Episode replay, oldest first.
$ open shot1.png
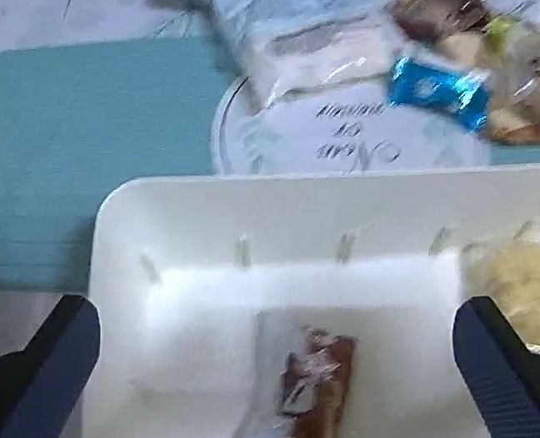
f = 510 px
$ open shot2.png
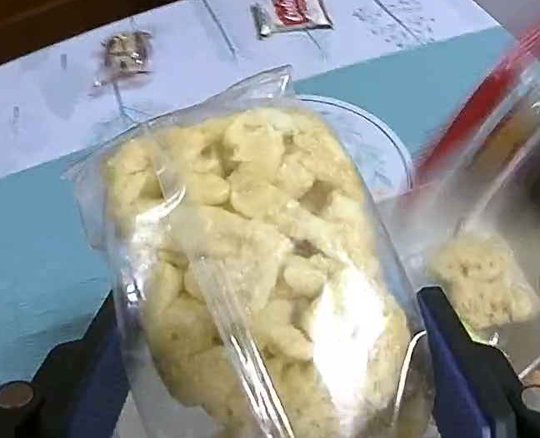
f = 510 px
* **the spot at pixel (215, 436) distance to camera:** 9.7 centimeters
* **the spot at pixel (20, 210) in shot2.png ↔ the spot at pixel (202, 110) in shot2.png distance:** 37.7 centimeters
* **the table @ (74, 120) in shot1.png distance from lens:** 36.2 centimeters
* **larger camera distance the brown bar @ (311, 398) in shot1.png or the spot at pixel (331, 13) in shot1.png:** the spot at pixel (331, 13) in shot1.png
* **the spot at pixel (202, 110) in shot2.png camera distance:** 11.8 centimeters
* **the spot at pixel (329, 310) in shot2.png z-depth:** 9.9 centimeters
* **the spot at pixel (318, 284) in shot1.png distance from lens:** 30.1 centimeters
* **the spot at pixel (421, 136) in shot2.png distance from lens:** 43.1 centimeters
